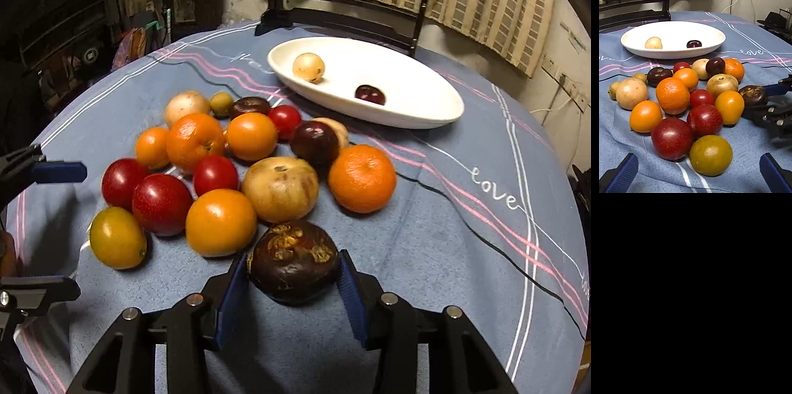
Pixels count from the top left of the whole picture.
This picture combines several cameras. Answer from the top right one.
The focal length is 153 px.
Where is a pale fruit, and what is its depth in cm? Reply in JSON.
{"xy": [654, 42], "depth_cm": 27.3}
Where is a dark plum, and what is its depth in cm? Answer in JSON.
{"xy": [694, 43], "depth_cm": 29.3}
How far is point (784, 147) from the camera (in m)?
0.16
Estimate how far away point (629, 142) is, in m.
0.15
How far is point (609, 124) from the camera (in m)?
0.16
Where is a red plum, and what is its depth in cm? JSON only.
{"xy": [672, 138], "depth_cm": 13.1}
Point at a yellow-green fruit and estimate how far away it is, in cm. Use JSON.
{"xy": [711, 154], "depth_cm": 12.4}
